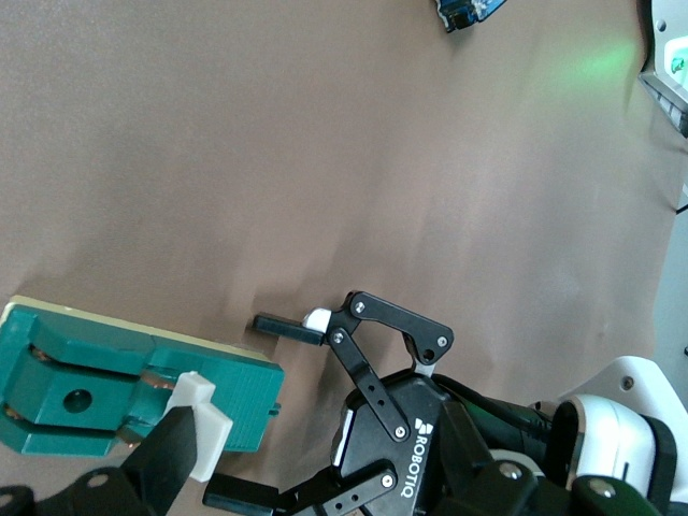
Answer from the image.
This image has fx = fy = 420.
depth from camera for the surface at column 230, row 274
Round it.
Approximately 22 centimetres.
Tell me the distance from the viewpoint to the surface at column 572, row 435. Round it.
The depth is 16 centimetres.
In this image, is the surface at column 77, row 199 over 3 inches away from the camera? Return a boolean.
true
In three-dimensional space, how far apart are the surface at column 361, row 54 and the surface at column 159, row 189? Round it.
15 centimetres
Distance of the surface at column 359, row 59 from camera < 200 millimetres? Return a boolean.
false
